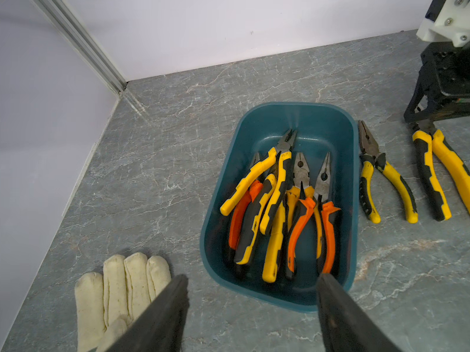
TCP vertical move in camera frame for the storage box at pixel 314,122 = up
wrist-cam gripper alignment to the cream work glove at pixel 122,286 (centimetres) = left 17.4; down 16.6
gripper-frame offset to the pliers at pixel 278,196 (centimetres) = right 3.9; down 5.0; forward 15.1
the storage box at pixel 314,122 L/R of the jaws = right
